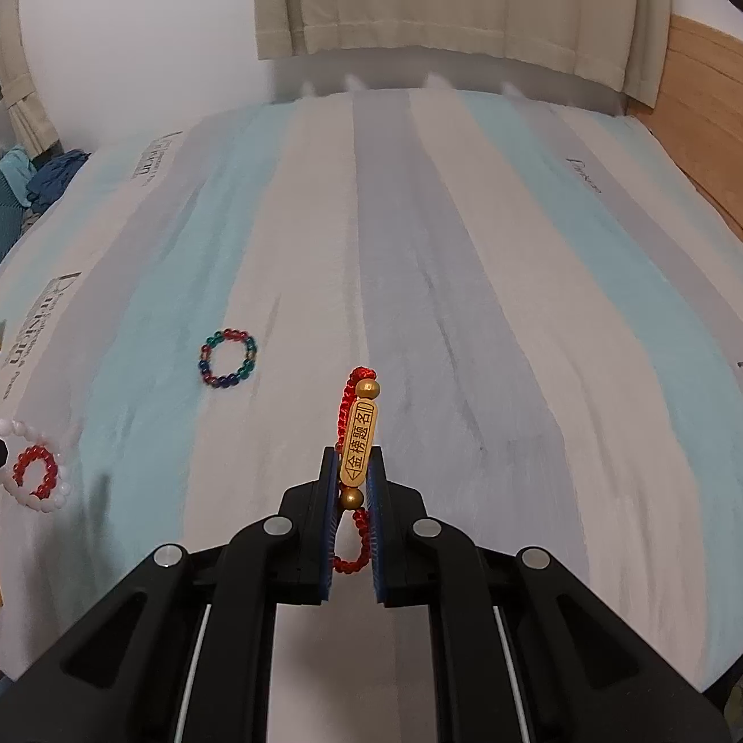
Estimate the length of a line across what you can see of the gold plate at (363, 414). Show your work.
Actual size ≈ 2.9 cm
Edges: (350, 486), (365, 399)
Apparent size = √((365 − 350)² + (486 − 399)²) = 88 px
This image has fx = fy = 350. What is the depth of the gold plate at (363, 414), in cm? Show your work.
Distance = focal length × actual size / apparent size = 350 × 2.9 / 88 = 11.5 cm
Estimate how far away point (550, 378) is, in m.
0.272
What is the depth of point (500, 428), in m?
0.250
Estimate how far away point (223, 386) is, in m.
0.289
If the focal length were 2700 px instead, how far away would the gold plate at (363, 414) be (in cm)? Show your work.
Distance = focal length × actual size / apparent size = 2700 × 2.9 / 88 = 89.0 cm
